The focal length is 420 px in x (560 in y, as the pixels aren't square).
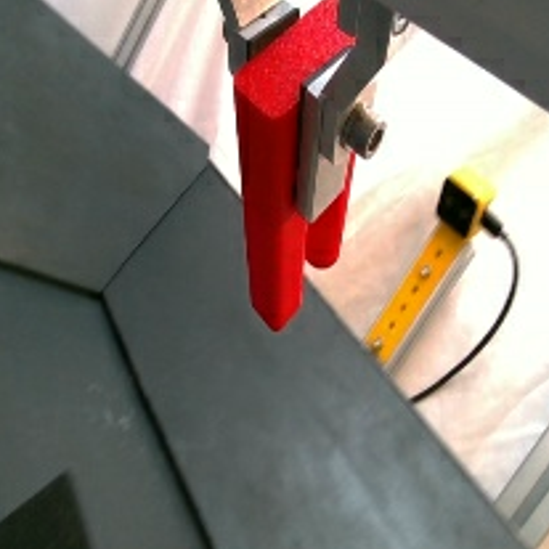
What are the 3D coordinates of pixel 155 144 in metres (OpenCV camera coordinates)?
(-0.150, -0.123, 0.514)

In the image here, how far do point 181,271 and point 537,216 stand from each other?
390 millimetres

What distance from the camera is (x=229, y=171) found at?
707 mm

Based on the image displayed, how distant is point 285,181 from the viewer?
0.417 ft

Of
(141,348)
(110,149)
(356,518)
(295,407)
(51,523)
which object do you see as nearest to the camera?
(51,523)

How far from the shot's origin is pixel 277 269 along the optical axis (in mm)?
155

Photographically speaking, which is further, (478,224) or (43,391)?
(478,224)

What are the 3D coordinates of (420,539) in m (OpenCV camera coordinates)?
(0.111, 0.152, 0.325)

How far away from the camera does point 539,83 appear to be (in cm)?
6.1

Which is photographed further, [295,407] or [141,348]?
[141,348]

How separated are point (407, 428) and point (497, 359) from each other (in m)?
0.139

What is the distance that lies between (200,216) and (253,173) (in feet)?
1.332

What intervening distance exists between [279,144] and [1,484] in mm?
235

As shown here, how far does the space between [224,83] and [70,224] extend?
1.457ft

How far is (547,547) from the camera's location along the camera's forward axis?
375 millimetres

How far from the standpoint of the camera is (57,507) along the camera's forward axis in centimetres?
21.7

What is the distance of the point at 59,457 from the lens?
0.280 meters

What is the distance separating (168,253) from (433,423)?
0.333m

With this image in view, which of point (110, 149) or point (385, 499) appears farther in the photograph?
point (110, 149)

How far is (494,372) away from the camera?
0.444m

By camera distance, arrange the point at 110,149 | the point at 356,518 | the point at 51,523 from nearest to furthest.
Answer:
the point at 51,523 < the point at 356,518 < the point at 110,149

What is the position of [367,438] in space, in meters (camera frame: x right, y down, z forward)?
(0.081, 0.108, 0.369)

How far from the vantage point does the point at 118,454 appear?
32.1 cm
